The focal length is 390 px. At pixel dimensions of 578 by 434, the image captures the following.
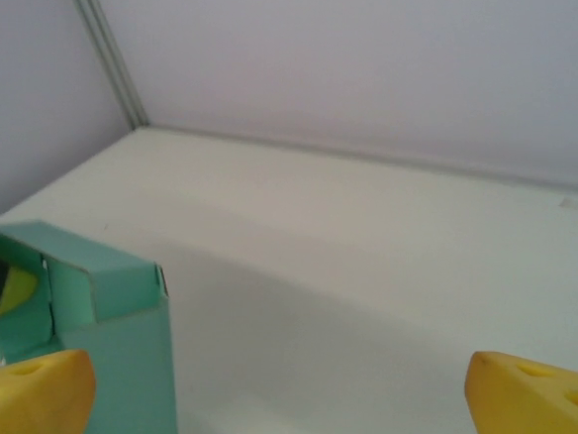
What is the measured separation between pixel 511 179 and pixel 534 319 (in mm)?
219

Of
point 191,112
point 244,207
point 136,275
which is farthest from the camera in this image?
point 191,112

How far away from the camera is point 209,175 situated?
2.104ft

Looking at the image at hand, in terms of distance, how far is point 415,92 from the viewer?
21.12 inches

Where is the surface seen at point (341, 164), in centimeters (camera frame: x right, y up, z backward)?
(8.1, 8.0, -59.7)

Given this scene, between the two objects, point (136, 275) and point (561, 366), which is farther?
point (561, 366)

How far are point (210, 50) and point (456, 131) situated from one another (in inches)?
17.05

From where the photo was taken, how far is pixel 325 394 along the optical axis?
32.7cm

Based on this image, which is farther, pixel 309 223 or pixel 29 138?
pixel 29 138

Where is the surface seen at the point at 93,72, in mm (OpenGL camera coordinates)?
(-406, 299, -791)

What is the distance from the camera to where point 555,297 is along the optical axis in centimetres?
36.1

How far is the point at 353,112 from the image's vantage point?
1.992 feet

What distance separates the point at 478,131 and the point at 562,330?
0.937ft

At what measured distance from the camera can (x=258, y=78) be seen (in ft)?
2.17

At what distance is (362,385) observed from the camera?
327mm

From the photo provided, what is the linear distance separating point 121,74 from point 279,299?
67.1 cm

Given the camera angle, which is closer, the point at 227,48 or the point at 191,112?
the point at 227,48

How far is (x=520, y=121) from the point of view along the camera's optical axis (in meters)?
0.49

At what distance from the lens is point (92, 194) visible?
66.2cm

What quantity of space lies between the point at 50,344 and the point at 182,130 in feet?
2.08

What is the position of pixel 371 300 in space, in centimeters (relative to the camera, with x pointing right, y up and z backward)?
(8.4, -8.5, -39.4)

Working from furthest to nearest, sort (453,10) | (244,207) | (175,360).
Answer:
(244,207), (453,10), (175,360)

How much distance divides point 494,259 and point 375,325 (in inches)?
5.90
